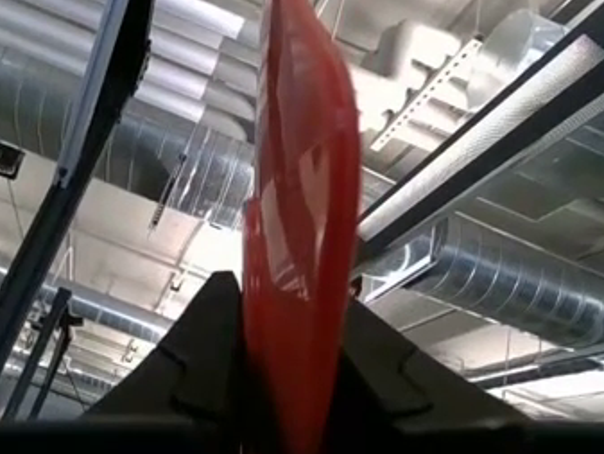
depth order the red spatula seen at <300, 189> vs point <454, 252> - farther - Point <454, 252>
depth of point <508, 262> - 2.68 m
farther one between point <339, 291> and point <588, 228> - Point <588, 228>
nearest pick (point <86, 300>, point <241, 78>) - Point <241, 78>
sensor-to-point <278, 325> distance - 0.08 m
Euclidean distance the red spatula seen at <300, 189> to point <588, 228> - 2.97 m
